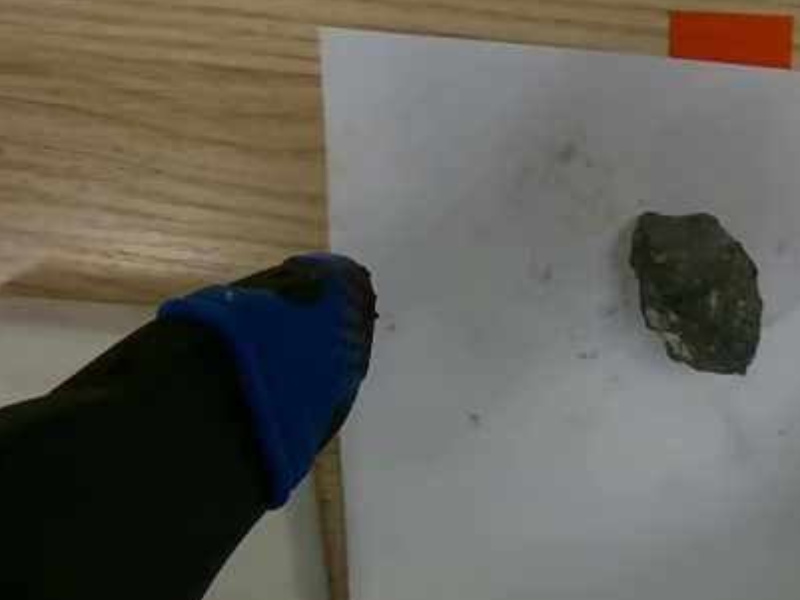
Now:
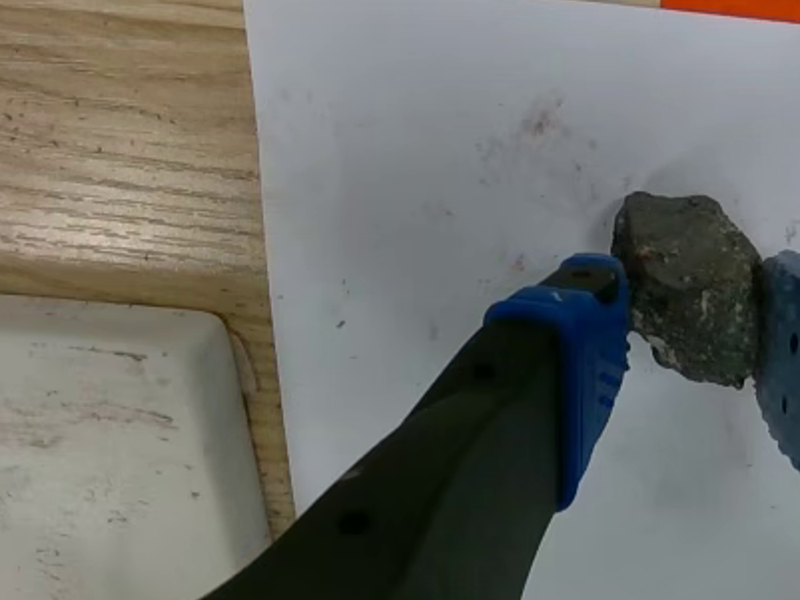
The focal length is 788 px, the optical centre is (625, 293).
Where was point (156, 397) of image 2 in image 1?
hidden
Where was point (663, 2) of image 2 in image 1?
[671, 52]
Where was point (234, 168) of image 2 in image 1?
[306, 192]
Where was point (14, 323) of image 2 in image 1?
[114, 326]
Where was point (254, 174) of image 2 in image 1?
[322, 197]
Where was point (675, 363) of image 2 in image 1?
[687, 356]
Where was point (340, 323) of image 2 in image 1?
[392, 326]
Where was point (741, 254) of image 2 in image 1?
[740, 260]
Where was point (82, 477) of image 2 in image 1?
hidden
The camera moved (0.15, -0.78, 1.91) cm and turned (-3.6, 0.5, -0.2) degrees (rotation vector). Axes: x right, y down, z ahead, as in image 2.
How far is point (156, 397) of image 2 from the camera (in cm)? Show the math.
In image 1: hidden, so can't triangulate
Depth by eye ≈ 12.3 cm
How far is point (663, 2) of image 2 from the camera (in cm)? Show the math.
In image 1: (671, 52)
Lens distortion: small
Without the rotation = (671, 52) rotated by (3.6, -0.5, 0.2) degrees = (666, -3)
Shift in y = -3 - 2 = -5 px, too small to triangulate
Depth by eye ≈ 10.6 cm
